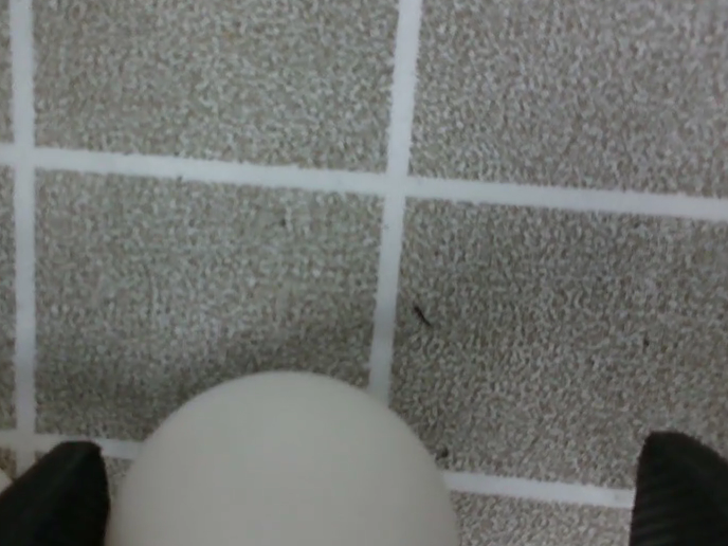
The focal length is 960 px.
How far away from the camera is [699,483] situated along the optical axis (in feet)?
0.328

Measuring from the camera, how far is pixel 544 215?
12.1 cm

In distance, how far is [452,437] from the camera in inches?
5.05

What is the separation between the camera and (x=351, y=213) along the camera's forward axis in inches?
4.80

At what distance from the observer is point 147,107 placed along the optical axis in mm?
120

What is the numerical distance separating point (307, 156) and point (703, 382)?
2.30 inches

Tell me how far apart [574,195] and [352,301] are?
0.031m

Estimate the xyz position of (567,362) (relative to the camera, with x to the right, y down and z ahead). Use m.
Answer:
(0.026, 0.012, 0.125)

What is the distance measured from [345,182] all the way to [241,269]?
0.018 meters

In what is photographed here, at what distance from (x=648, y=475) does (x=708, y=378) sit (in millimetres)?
20

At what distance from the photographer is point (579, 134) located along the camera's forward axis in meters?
0.119

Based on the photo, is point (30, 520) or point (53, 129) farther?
point (53, 129)

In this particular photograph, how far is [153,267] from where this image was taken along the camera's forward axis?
0.409 feet

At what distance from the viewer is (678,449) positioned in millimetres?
108

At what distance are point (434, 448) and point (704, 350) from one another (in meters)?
0.037

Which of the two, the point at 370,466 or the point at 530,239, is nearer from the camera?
the point at 370,466

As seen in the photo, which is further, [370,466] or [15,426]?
[15,426]

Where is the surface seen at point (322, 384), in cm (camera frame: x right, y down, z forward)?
(-0.5, 1.3, 10.9)

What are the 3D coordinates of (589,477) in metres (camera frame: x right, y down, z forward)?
(0.030, 0.027, 0.129)

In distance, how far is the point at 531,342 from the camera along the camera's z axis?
125 mm
